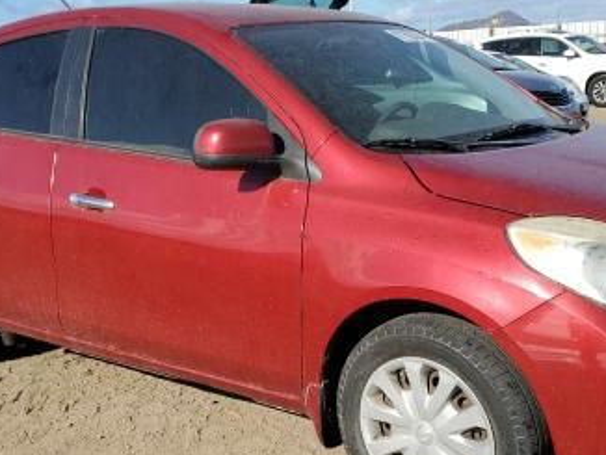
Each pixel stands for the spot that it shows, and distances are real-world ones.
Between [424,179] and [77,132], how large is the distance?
1.59 metres

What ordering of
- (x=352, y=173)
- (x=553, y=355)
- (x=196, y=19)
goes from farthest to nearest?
(x=196, y=19), (x=352, y=173), (x=553, y=355)

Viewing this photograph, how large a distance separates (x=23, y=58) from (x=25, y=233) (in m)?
0.82

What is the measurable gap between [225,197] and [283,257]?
33cm

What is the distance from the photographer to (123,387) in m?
4.34

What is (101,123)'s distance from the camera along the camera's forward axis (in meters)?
3.81

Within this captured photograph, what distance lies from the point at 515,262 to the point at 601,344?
1.06 feet

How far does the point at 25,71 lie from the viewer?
13.9 feet

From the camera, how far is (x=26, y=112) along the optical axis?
163 inches

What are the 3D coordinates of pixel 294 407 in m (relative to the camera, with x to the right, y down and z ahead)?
(-0.03, 0.61, 3.25)

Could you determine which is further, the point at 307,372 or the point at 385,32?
the point at 385,32

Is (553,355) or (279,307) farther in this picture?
(279,307)

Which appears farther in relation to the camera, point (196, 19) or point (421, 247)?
point (196, 19)

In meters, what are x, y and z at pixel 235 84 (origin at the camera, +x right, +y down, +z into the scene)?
(-0.24, -0.50, 3.42)

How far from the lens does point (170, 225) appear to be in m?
3.42

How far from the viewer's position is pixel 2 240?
4085 millimetres

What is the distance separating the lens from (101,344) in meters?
3.84

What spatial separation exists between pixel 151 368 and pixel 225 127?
1109 millimetres

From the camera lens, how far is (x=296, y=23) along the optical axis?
12.6ft

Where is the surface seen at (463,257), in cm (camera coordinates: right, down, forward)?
(46, 8, 272)

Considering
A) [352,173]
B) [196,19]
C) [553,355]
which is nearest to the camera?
[553,355]

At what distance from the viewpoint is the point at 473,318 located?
2.70m

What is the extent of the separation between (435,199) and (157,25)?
1487 millimetres
